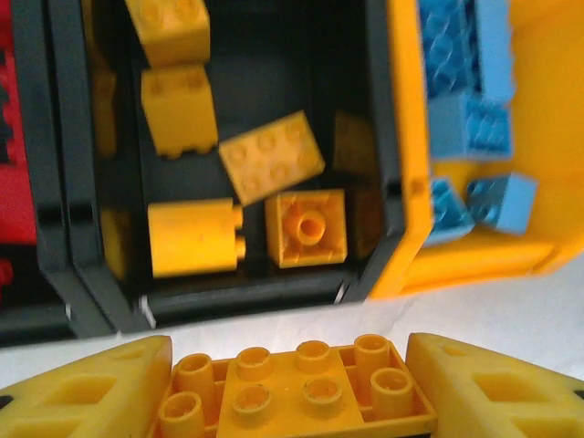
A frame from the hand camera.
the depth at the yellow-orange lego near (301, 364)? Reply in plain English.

The yellow-orange lego near (301, 364) is at a depth of 8.4 cm.

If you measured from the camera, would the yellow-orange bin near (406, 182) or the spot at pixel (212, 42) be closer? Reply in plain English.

Checking the yellow-orange bin near (406, 182) against the spot at pixel (212, 42), the one with less depth is the yellow-orange bin near (406, 182).

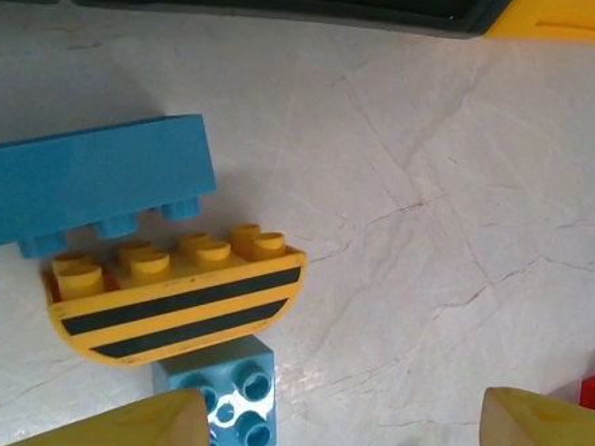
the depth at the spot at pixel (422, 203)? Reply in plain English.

The spot at pixel (422, 203) is at a depth of 20.3 cm.

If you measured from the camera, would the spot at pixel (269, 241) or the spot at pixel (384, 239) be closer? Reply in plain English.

Checking the spot at pixel (269, 241) against the spot at pixel (384, 239), the one with less depth is the spot at pixel (269, 241).

